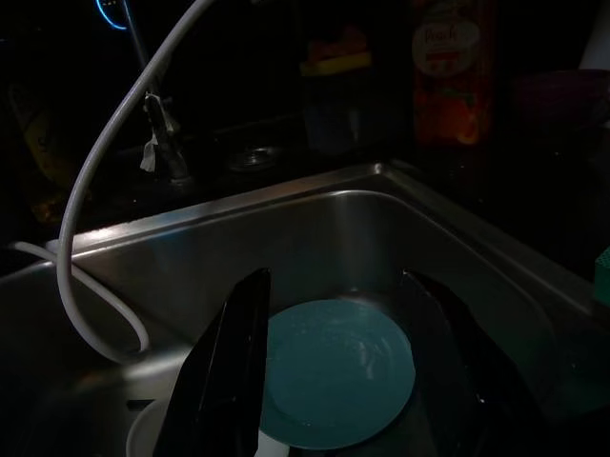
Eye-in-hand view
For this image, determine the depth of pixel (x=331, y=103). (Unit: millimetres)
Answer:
490 millimetres
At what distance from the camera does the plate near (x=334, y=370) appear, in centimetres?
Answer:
45.8 centimetres
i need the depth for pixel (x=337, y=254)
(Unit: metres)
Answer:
0.524 metres
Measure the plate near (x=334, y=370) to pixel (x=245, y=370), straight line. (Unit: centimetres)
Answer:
41.8 centimetres
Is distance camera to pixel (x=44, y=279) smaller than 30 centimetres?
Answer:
no
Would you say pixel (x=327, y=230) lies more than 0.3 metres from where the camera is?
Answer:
yes
